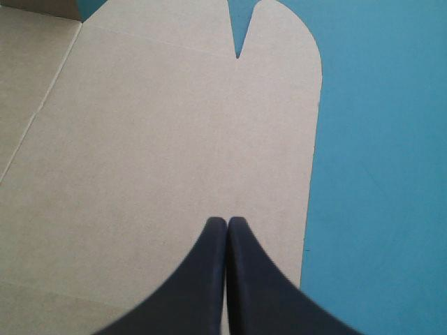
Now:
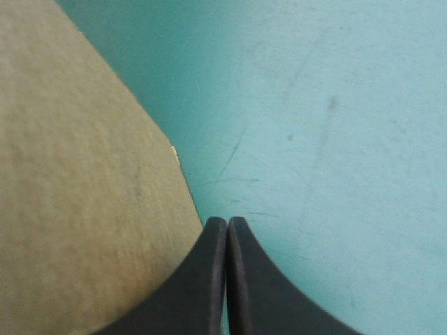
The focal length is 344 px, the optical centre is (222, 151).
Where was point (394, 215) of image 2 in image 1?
[276, 108]
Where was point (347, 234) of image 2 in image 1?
[253, 121]
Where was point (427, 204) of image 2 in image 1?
[292, 101]
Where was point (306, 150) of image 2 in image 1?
[225, 80]
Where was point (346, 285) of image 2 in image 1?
[256, 145]
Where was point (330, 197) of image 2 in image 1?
[241, 103]
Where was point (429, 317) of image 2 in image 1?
[300, 155]
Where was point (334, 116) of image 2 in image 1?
[239, 62]
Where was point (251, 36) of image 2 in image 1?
[184, 20]
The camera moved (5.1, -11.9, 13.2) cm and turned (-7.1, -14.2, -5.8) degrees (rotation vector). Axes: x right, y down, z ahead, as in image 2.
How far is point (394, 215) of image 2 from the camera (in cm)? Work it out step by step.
In image 1: (276, 108)
Lens distortion: small
With the camera's turn undone = (276, 108) rotated by (7.1, 14.2, 5.8) degrees = (378, 70)
Shift in y = 70 - 215 = -145 px
Pixels from centre = 70 - 151 = -81 px
Depth = (focal length × move down - pixels from centre × move ahead) / shift = (344 × (-11.9) - (-81) × 13.2) / (-145) = (-4093.6 - (-1069.2)) / (-145) = -3024.4 / (-145) = 20.9 cm
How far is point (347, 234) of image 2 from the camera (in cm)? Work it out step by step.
In image 1: (253, 121)
Lens distortion: small
With the camera's turn undone = (253, 121) rotated by (7.1, 14.2, 5.8) degrees = (350, 82)
Shift in y = 82 - 234 = -152 px
Pixels from centre = 82 - 151 = -69 px
Depth = (focal length × move down - pixels from centre × move ahead) / shift = (344 × (-11.9) - (-69) × 13.2) / (-152) = (-4093.6 - (-910.8)) / (-152) = -3182.8 / (-152) = 20.9 cm
